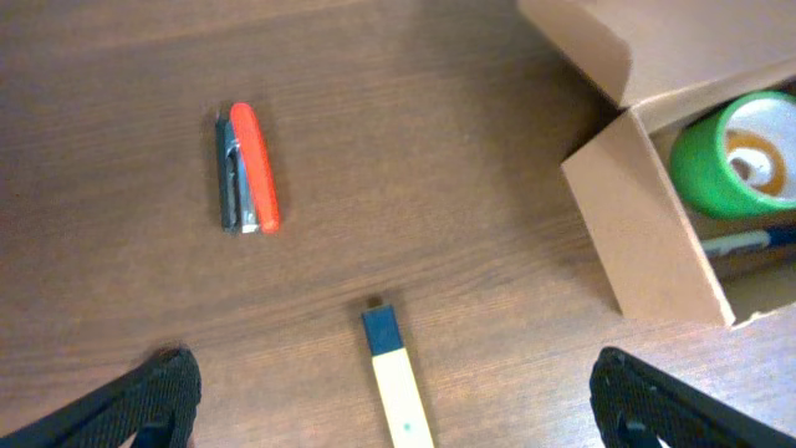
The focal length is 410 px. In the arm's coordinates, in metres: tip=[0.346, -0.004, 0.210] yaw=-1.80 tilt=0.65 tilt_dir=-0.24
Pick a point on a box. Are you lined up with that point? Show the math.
Box: pixel (675, 55)
Going straight down, the gripper lands at: (394, 324)
Error right in the picture ≈ 0.177 m
Error up in the picture ≈ 0.172 m
Picture right, in the arm's axes = (cos(yaw), sin(yaw)) = (cos(-1.80), sin(-1.80)) = (-0.227, -0.974)
Picture up, in the arm's axes = (-sin(yaw), cos(yaw)) = (0.974, -0.227)
Move = error right × picture right + error up × picture up = 0.177 × (-0.227, -0.974) + 0.172 × (0.974, -0.227) = (0.127, -0.211) m
New position = tip + move = (0.346, -0.004) + (0.127, -0.211) = (0.473, -0.215) m
Distance to move = √(0.127² + (-0.211)²) = 0.246 m
Lined up (within 0.02 m)? 0.246 ≥ 0.02, so no
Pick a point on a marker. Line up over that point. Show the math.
Marker: pixel (402, 403)
Going straight down, the gripper lands at: (394, 324)
Error right in the picture ≈ 0.007 m
Error up in the picture ≈ -0.056 m
Picture right, in the arm's axes = (cos(yaw), sin(yaw)) = (cos(-1.80), sin(-1.80)) = (-0.227, -0.974)
Picture up, in the arm's axes = (-sin(yaw), cos(yaw)) = (0.974, -0.227)
Move = error right × picture right + error up × picture up = 0.007 × (-0.227, -0.974) + (-0.056) × (0.974, -0.227) = (-0.056, 0.006) m
New position = tip + move = (0.346, -0.004) + (-0.056, 0.006) = (0.290, 0.002) m
Distance to move = √((-0.056)² + 0.006²) = 0.056 m
Lined up before moving (within 0.02 m)? 0.056 ≥ 0.02, so no
